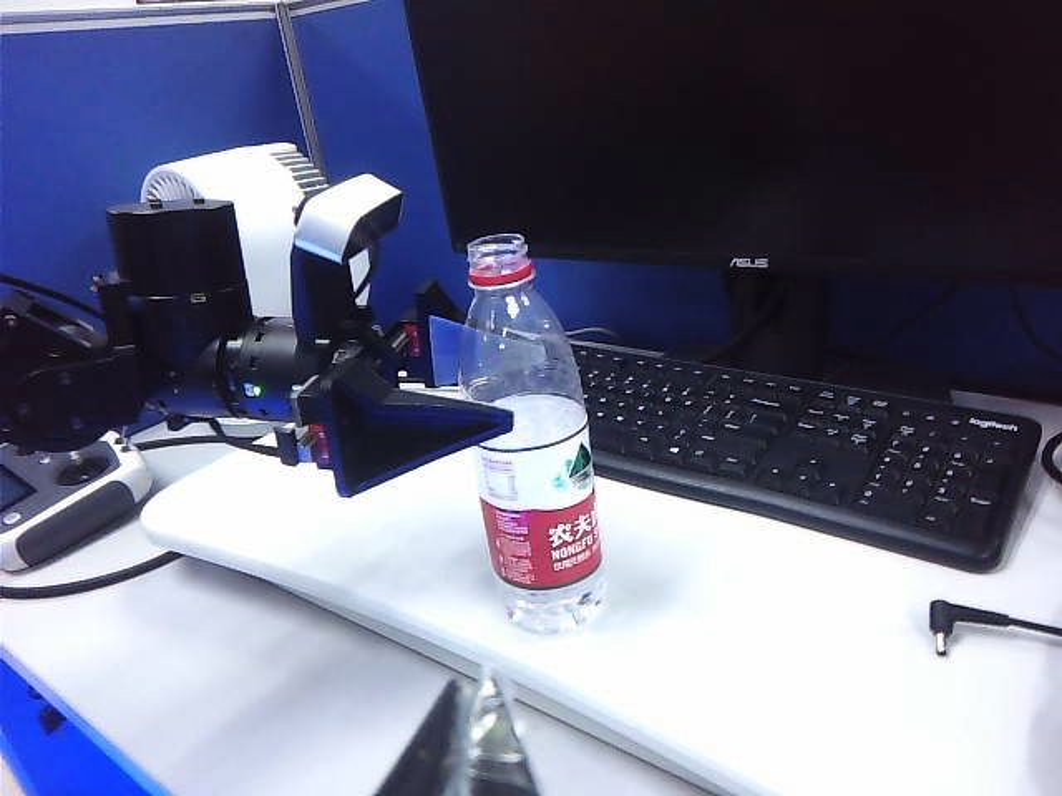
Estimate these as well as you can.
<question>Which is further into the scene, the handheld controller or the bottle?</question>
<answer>The handheld controller</answer>
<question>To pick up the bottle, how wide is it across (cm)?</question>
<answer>5.1 cm</answer>
